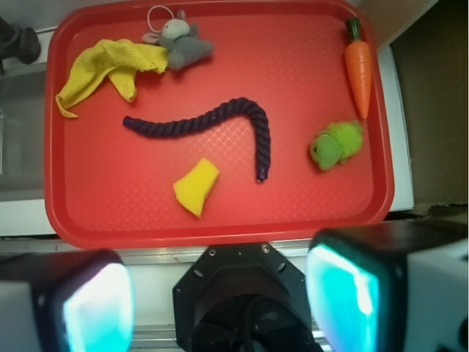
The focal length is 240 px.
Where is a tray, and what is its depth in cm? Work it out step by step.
Position in the image: (220, 227)
Edge pixels: (45, 127), (384, 116)
Span in the image = sqrt((384 - 45)^2 + (127 - 116)^2) = 339 px
Real span: about 39.8 cm
Depth = focal length * real span / span in the image = 240 * 39.8 / 339 = 28.2 cm
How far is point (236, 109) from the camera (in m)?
0.281
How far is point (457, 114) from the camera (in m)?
0.228
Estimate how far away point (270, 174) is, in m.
0.285
